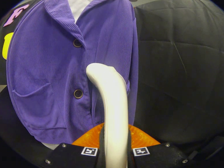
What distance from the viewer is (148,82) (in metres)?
0.65

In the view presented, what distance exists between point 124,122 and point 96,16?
25.2 centimetres

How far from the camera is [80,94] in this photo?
0.681 ft

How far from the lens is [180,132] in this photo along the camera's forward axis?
0.41 m

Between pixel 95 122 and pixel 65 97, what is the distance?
10.4 cm

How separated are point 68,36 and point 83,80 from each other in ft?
0.38

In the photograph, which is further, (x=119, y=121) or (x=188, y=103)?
(x=188, y=103)

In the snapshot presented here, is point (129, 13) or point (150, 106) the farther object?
point (150, 106)

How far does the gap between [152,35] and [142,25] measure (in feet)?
0.62

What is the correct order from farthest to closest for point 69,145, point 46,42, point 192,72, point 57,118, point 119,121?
point 192,72, point 57,118, point 46,42, point 119,121, point 69,145

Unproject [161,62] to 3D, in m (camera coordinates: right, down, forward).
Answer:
(0.320, -0.159, 0.546)

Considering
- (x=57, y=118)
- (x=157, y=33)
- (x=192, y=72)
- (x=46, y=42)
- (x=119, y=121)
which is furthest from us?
(x=157, y=33)

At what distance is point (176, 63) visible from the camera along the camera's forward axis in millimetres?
457

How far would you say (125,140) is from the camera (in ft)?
0.30

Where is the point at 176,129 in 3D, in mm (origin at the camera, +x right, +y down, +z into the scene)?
(415, 347, 442)

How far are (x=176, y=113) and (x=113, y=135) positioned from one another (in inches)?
21.74

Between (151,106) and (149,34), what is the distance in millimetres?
627

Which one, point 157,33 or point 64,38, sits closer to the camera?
point 64,38

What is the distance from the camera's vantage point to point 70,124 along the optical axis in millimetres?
198

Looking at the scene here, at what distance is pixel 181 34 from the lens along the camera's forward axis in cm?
38.2

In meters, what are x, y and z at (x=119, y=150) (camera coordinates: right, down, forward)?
(0.008, 0.087, 0.082)

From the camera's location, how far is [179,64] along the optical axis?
43.9cm

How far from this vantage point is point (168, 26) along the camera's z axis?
44.6 centimetres
